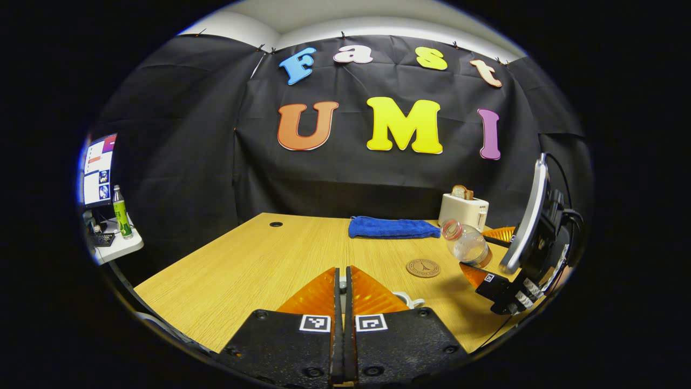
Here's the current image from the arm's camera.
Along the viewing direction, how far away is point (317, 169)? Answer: 74.3 centimeters
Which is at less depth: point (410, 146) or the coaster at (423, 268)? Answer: the coaster at (423, 268)
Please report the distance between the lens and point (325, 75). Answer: 70.2 centimeters
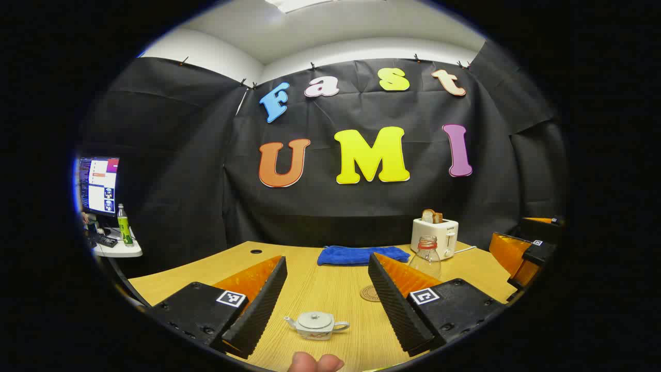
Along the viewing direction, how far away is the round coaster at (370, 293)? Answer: 33.5 centimeters
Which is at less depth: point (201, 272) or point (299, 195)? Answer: point (201, 272)
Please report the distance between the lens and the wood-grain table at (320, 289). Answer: 37.0 centimeters
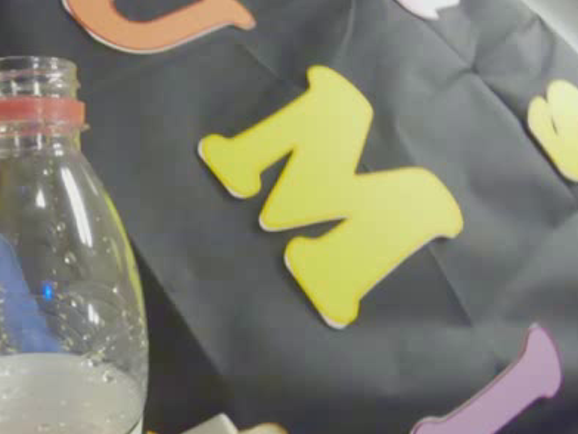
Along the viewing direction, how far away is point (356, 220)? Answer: 69.6 centimeters
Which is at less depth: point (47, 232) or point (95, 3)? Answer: point (47, 232)
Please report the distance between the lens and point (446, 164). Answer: 78.4 centimeters
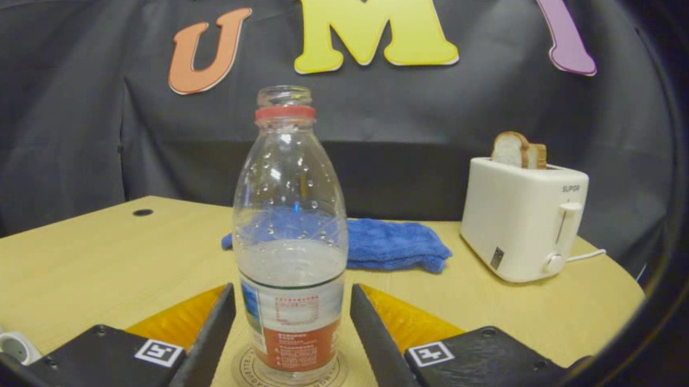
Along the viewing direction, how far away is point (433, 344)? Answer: 7.8 centimeters
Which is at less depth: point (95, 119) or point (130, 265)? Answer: point (130, 265)
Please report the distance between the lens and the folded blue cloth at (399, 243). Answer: 37.5 centimeters
